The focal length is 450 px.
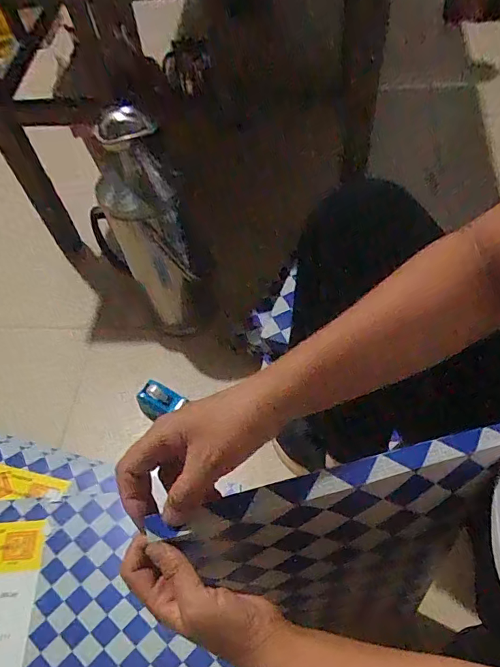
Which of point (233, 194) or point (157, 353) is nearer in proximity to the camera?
point (233, 194)

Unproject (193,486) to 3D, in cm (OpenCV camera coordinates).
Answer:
(-4.0, 11.4, 30.5)

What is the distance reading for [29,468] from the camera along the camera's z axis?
0.86 m

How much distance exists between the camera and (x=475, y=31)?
1600 mm

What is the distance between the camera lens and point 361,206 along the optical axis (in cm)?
101.3

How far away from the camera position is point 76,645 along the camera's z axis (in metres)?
0.63

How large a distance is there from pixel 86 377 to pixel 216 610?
0.86 m

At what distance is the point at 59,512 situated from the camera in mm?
794

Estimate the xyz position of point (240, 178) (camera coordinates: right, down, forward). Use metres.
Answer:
(-0.013, -0.239, 0.940)

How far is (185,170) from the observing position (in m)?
0.85

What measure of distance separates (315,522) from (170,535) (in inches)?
5.16

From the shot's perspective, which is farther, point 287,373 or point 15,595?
point 15,595

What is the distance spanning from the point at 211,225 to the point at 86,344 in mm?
385

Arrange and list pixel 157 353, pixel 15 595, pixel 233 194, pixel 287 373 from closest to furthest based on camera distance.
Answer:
pixel 287 373, pixel 15 595, pixel 233 194, pixel 157 353

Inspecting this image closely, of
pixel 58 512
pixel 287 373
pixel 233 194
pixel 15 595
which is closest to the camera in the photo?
pixel 287 373

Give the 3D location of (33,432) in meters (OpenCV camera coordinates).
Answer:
(-0.502, 0.259, 1.067)

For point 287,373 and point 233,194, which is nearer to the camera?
point 287,373

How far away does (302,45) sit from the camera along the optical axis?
0.88m

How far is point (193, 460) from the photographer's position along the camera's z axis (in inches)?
12.14

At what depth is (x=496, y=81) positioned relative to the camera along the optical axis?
5.444ft

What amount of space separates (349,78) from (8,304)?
86.7cm

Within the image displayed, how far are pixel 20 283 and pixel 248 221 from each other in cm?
58.4

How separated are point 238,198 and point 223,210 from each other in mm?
36
